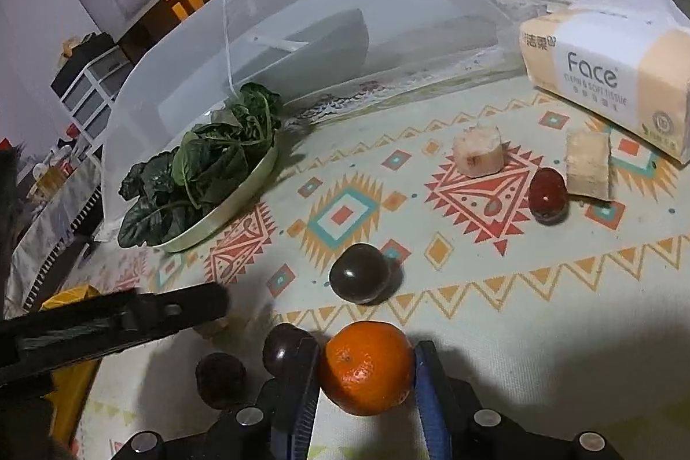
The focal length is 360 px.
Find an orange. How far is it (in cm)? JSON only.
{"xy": [367, 367], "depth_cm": 10.7}
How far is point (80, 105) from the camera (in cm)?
111.1
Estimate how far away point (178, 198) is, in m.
0.29
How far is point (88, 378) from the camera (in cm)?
24.3
